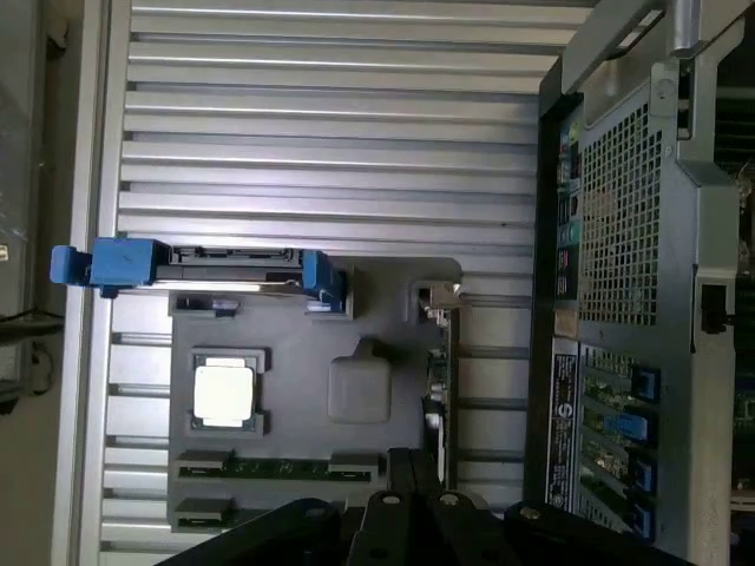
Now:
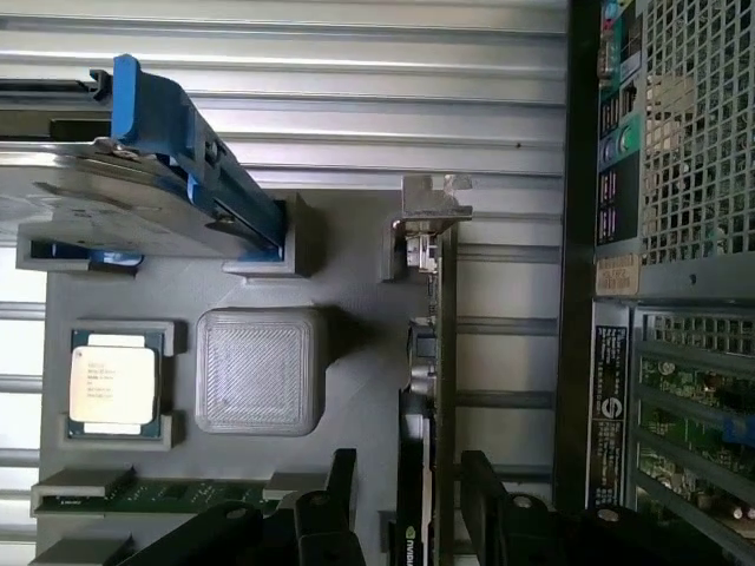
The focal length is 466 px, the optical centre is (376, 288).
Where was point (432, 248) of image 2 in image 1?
[445, 312]
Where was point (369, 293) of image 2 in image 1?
[398, 329]
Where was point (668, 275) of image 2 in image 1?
[592, 328]
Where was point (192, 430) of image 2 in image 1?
[275, 425]
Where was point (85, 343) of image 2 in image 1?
[204, 364]
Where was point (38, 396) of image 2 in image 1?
[167, 400]
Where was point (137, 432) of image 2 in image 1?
[239, 425]
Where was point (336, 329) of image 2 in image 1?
[375, 354]
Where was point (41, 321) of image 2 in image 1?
[169, 347]
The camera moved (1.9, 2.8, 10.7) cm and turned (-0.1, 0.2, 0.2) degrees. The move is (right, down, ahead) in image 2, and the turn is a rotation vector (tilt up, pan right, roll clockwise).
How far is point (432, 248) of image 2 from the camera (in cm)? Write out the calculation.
Match in image 1: (445, 312)
Lens distortion: small
Without the rotation = (445, 312) rotated by (0.1, -0.2, -0.2) degrees = (443, 311)
Shift in y = 311 - 248 = 63 px
Pixels from centre = 311 - 288 = 23 px
Depth = (focal length * move down - pixels from centre * move ahead) / shift = (466 * 2.8 - 23 * 10.7) / 63 = (1304.8 - 246.1) / 63 = 1058.7 / 63 = 16.8 cm
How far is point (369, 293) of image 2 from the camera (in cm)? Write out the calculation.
Match in image 1: (398, 329)
Lens distortion: small
Without the rotation = (398, 329) rotated by (0.1, -0.2, -0.2) degrees = (397, 328)
Shift in y = 328 - 293 = 35 px
Pixels from centre = 328 - 288 = 40 px
Depth = (focal length * move down - pixels from centre * move ahead) / shift = (466 * 2.8 - 40 * 10.7) / 35 = (1304.8 - 428) / 35 = 876.8 / 35 = 25.1 cm
